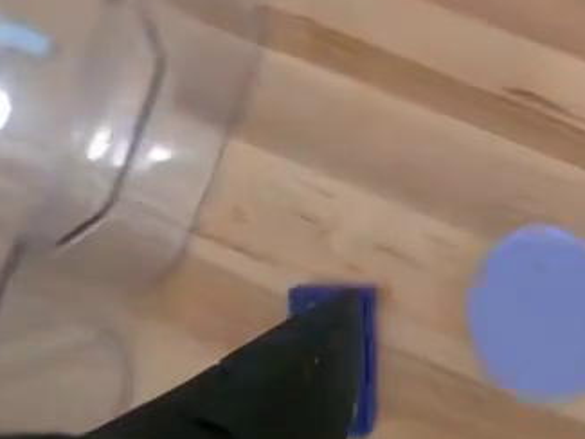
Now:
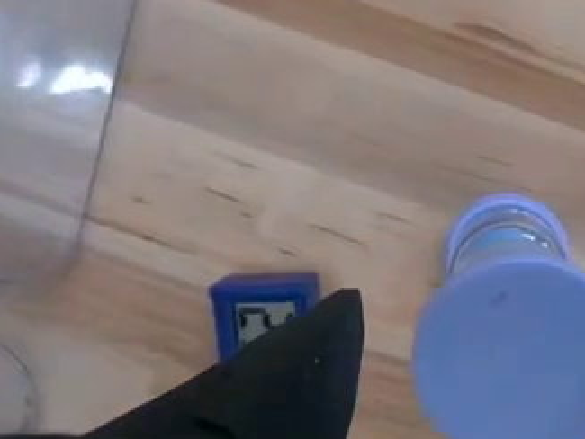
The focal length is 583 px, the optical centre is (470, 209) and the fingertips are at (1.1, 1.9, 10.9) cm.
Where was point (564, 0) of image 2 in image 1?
out of view
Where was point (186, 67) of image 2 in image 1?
[288, 115]
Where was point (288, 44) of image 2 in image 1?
[371, 100]
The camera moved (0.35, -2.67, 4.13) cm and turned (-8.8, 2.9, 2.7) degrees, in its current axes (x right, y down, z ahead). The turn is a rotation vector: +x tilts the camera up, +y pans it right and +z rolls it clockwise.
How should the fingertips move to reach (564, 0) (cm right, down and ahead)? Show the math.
Same point in image 1: out of view, so can't triangulate
Depth ≈ 19.9 cm
Right of the camera = (x - centre x) · depth / focal length = (564 - 470) · 19.9 / 583 = 3.2 cm
Down from the camera = (y - centre y) · depth / focal length = (0 - 209) · 19.9 / 583 = -7.1 cm
From the fingertips = (right, down, depth) - fingertips = (3.2, -7.1, 19.9) - (1.1, 1.9, 10.9) = (2.1, -9.0, 9.0) cm
If I closed now, would that point be between the fingertips? no
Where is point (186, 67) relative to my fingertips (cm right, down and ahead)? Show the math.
Same point in image 1: (288, 115)
Lens distortion: small
Corrected for the turn = (288, 115) rotated by (8.8, -2.9, -2.7) degrees = (241, 28)
Disparity in x = 241 - 186 = 55 px
Pixels from centre = 241 - 470 = -229 px
Depth = (focal length · move right - pixels from centre · move ahead) / disparity = (583 · 0.35 - (-229) · 4.13) / 55 = (204.05 - (-945.77)) / 55 = 1149.82 / 55 = 20.9 cm
Right of the camera = (x - centre x) · depth / focal length = (186 - 470) · 20.9 / 583 = -10.2 cm
Down from the camera = (y - centre y) · depth / focal length = (67 - 209) · 20.9 / 583 = -5.1 cm
From the fingertips = (right, down, depth) - fingertips = (-10.2, -5.1, 20.9) - (1.1, 1.9, 10.9) = (-11.3, -7.0, 10.0) cm
If I closed now, would that point be between the fingertips? no
